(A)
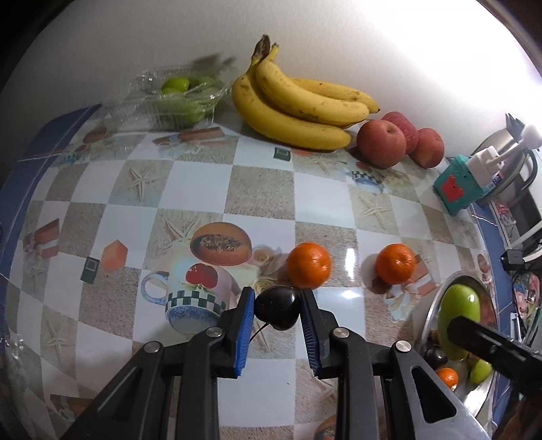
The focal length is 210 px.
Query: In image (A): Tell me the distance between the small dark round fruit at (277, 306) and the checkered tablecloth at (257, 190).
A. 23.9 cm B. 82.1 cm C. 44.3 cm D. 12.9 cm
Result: D
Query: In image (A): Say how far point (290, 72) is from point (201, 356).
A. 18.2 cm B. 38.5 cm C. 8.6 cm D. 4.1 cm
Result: B
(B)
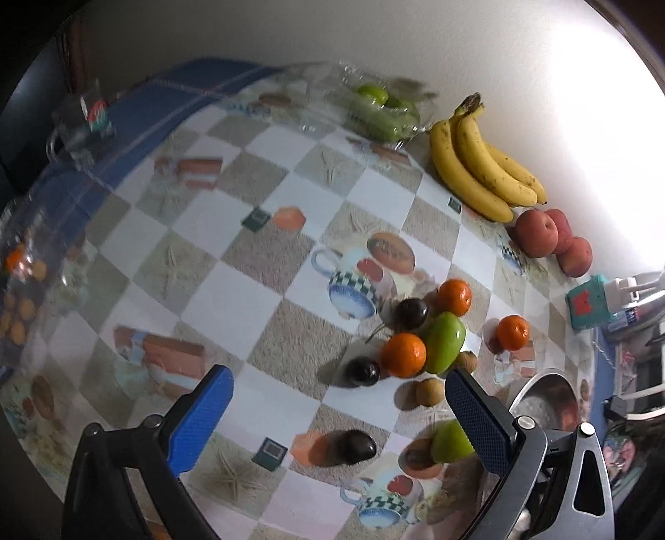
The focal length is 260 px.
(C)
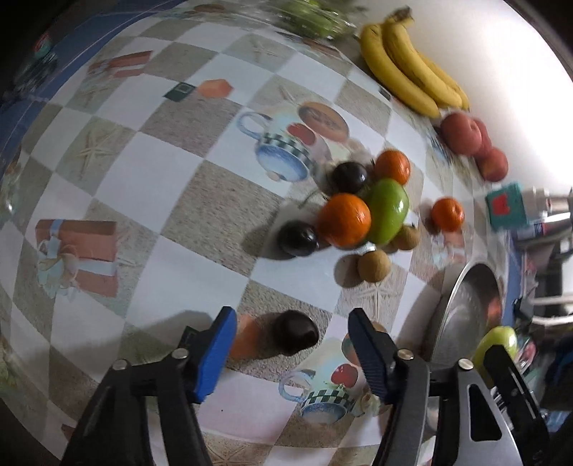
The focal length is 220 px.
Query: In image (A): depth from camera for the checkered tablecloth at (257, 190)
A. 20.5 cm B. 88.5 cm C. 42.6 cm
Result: A
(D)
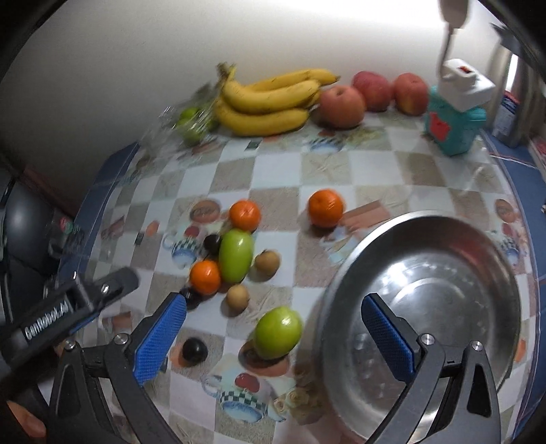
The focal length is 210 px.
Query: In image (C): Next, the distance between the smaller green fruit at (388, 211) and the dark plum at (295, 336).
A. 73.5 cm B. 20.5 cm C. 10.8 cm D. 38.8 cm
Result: C
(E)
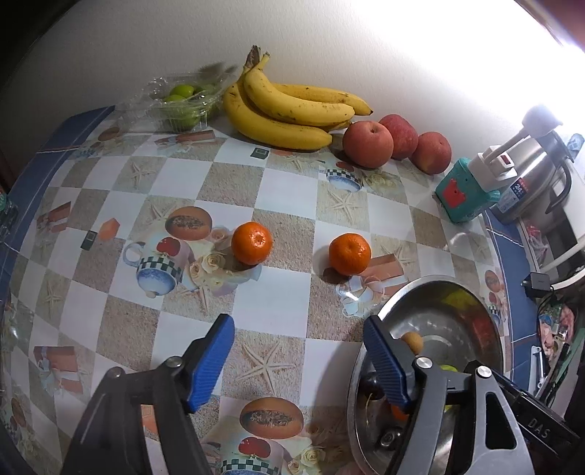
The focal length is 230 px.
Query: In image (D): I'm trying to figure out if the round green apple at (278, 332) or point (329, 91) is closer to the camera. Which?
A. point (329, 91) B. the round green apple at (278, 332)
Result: B
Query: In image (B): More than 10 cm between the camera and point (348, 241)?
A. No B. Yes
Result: B
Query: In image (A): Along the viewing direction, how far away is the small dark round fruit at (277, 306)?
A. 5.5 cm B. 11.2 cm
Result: B
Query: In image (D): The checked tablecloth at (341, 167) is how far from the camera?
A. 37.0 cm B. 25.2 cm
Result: B
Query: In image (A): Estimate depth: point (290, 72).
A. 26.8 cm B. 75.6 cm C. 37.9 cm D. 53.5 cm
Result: A
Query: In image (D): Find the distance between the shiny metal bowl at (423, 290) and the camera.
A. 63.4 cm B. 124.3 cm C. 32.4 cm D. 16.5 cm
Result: D
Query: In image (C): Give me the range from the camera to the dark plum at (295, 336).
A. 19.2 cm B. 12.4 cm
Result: B
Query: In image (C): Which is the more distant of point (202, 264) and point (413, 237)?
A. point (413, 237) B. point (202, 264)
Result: A
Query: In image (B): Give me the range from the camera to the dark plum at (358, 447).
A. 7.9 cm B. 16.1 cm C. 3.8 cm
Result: B
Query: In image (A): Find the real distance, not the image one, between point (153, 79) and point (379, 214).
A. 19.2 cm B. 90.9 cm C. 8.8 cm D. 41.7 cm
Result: D
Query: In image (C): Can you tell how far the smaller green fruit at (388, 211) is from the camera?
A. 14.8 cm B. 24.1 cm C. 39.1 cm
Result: A
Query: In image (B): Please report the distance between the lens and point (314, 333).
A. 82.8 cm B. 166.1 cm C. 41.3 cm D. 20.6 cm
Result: D
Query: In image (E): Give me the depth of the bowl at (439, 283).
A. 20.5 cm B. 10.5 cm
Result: A
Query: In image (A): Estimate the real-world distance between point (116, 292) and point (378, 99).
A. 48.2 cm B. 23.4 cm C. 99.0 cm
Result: A
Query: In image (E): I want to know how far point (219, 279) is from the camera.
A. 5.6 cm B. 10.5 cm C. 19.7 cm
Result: C
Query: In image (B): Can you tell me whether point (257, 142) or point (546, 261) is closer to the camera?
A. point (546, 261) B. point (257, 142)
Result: B
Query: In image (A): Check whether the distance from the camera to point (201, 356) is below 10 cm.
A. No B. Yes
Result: B
